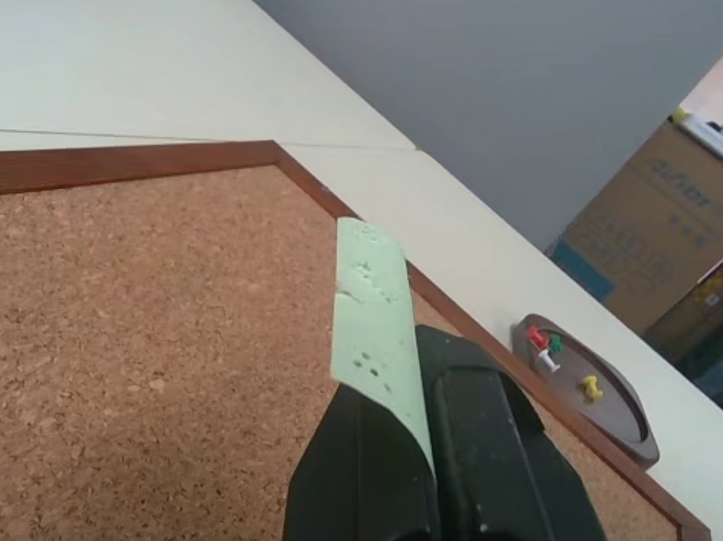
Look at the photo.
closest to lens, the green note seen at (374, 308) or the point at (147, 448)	the green note seen at (374, 308)
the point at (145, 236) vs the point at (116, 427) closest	the point at (116, 427)
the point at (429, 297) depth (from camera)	0.300 meters
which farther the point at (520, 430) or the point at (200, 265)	the point at (200, 265)
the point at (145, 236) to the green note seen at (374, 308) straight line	0.154 meters
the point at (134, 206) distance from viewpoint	0.216 meters
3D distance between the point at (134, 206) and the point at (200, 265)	0.033 meters
